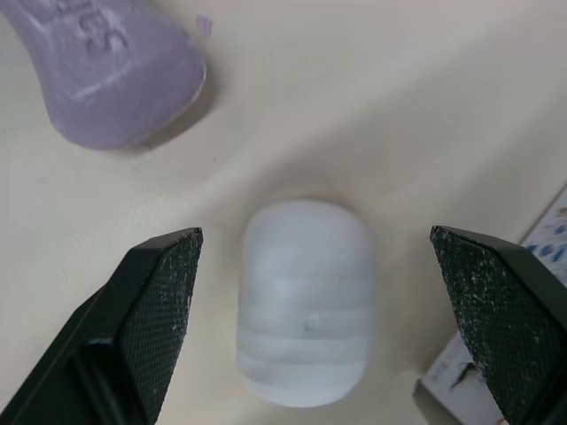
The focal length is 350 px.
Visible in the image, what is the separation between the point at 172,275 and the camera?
7.8 cm

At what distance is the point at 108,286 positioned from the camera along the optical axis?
65mm

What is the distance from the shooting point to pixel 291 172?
11.3 cm

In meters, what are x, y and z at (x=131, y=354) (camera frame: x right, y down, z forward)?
(-0.027, 0.025, 0.060)

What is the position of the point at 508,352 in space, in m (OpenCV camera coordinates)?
(0.046, 0.029, 0.069)

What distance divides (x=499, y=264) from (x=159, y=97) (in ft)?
0.306

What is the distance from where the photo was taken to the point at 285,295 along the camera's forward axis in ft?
0.306

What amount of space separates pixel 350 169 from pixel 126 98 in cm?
7.0

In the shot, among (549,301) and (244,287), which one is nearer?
(549,301)

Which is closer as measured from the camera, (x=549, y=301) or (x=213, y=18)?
(x=549, y=301)

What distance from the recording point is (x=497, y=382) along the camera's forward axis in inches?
2.87

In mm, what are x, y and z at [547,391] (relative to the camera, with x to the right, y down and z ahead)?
(47, 32, 61)

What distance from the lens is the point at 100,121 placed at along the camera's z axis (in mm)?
92

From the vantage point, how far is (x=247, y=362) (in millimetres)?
95

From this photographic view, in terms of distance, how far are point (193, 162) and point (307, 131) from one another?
3.8 cm

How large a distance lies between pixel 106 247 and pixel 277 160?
0.061 meters

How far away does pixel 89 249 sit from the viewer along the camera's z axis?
10.8cm

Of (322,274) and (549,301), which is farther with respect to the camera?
(322,274)

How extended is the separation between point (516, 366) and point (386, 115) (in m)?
0.081

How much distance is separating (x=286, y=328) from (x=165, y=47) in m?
0.081

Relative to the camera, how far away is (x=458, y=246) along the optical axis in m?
0.087
